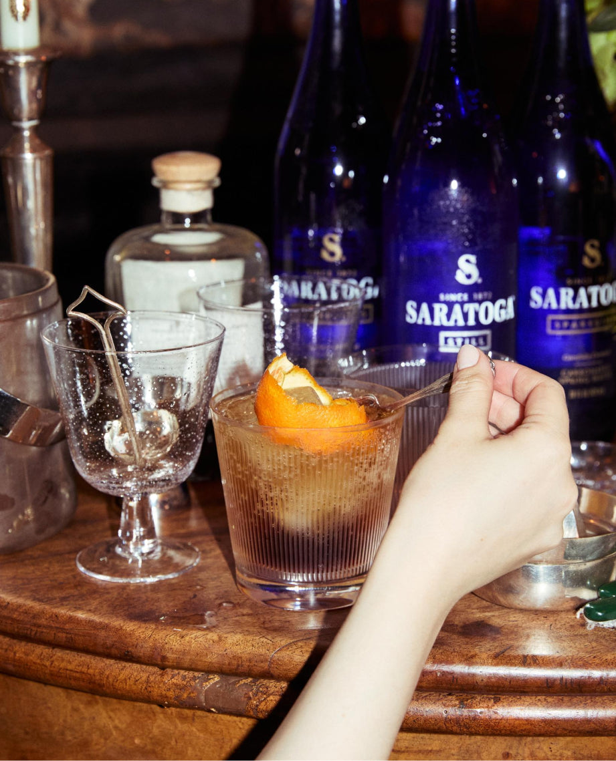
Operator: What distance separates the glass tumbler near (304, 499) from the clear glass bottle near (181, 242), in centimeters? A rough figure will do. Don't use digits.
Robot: twenty-five centimetres
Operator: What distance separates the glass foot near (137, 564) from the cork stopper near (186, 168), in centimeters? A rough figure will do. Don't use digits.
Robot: twenty-four centimetres
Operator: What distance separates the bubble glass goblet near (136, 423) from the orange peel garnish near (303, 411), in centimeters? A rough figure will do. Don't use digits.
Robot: ten centimetres
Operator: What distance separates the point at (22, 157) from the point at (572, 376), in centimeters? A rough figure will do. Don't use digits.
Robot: thirty-six centimetres
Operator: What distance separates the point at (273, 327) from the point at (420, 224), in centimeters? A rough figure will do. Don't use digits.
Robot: fourteen centimetres
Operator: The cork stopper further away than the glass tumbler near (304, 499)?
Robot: yes
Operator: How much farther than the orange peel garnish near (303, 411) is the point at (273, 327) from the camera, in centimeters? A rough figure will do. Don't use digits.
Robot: thirteen centimetres
